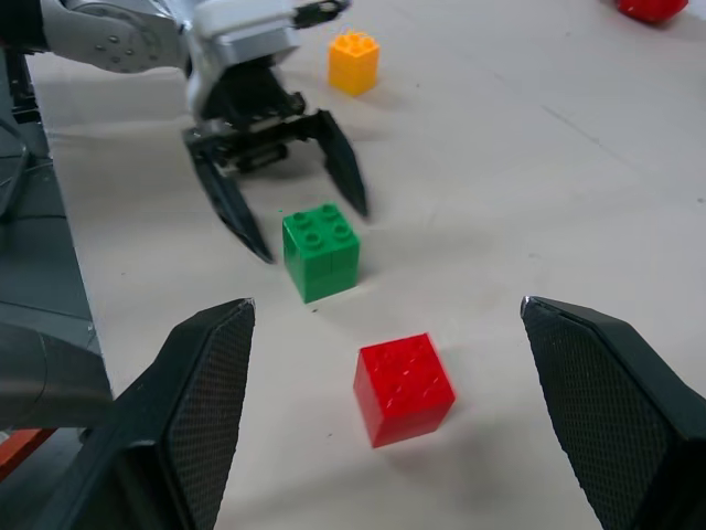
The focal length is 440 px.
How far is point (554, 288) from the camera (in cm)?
24.5
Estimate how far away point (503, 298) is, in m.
0.24
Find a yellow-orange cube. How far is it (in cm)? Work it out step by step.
Pixel: (354, 52)
Edge pixels: (354, 32), (354, 95)
Size in pixels = 95 - 32 = 63 px
Actual size: about 4.8 cm
Depth = focal length * actual size / size in pixels = 440 * 4.8 / 63 = 33.5 cm
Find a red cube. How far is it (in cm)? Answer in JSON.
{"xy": [405, 396], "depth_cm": 16.6}
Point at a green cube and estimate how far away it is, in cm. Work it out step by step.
Pixel: (322, 245)
Edge pixels: (309, 211), (335, 293)
Size in pixels = sqrt((335 - 309)^2 + (293 - 211)^2) = 86 px
Actual size: about 4.5 cm
Depth = focal length * actual size / size in pixels = 440 * 4.5 / 86 = 23.0 cm
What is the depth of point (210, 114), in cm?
24.7
